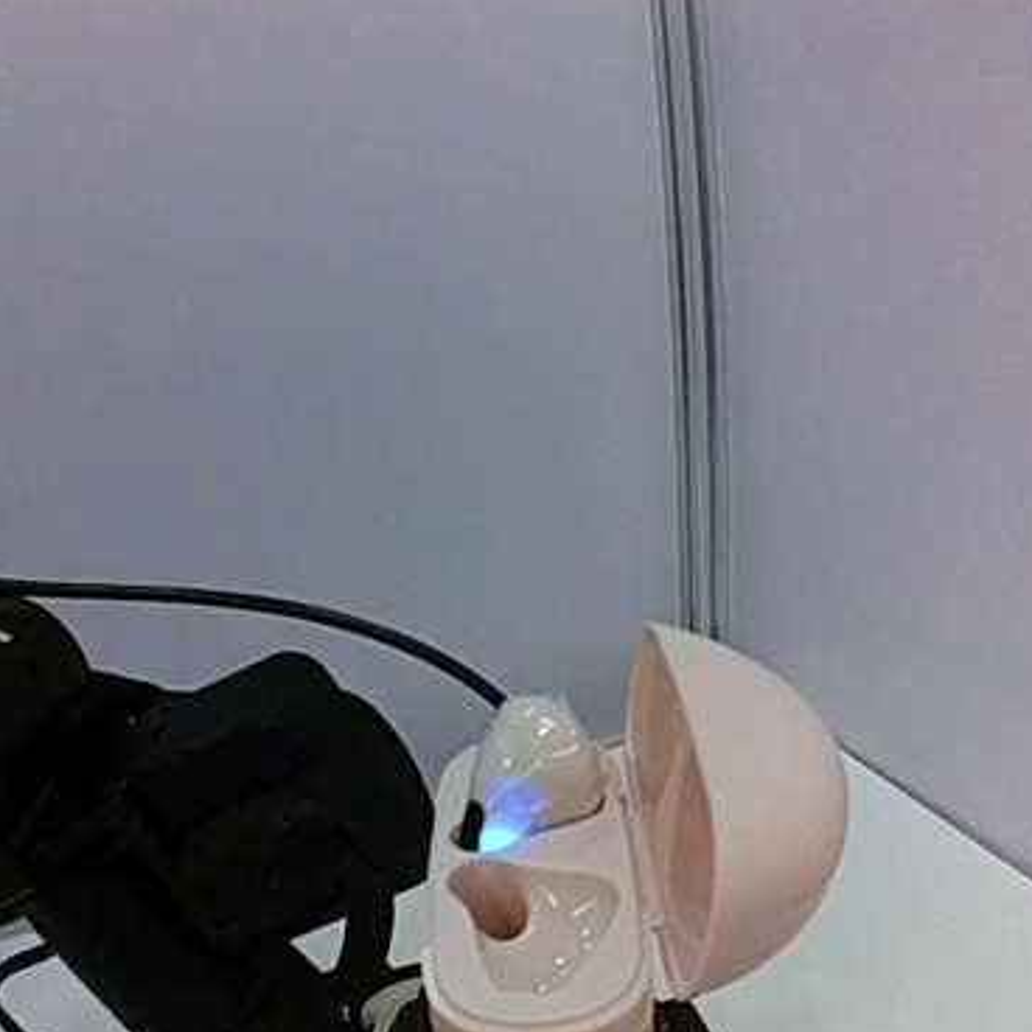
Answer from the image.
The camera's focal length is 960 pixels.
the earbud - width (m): 0.013
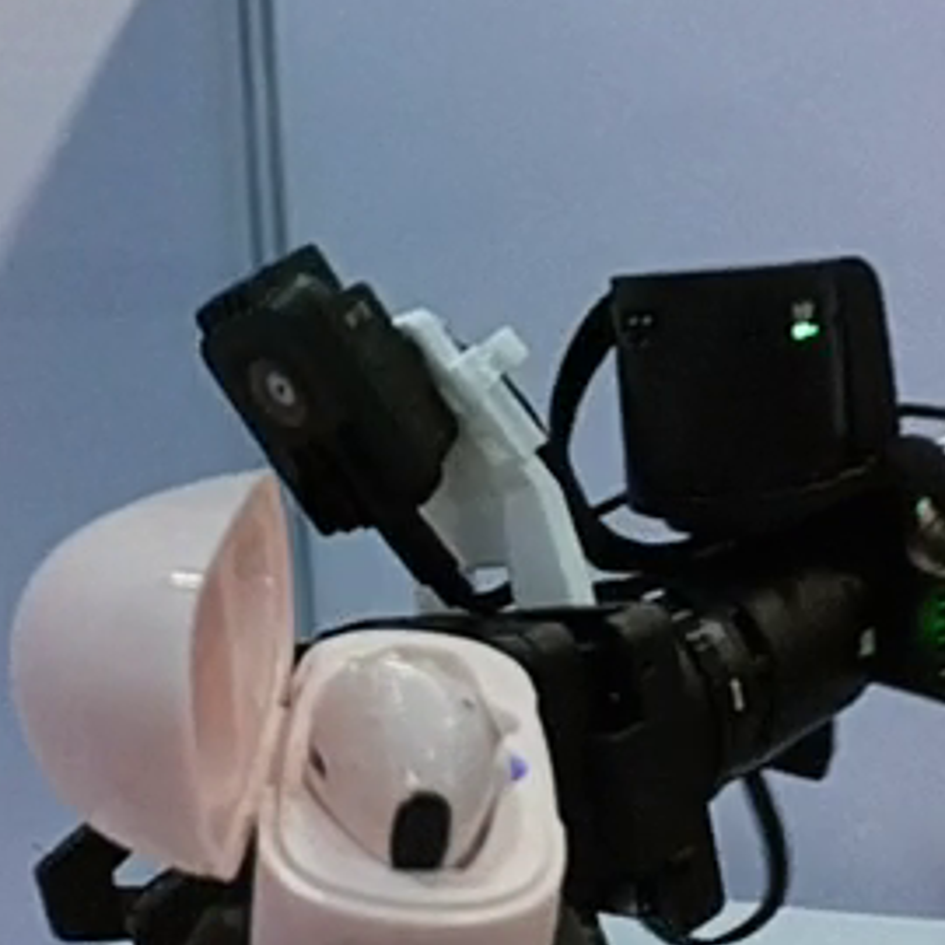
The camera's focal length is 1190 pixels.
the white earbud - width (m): 0.013
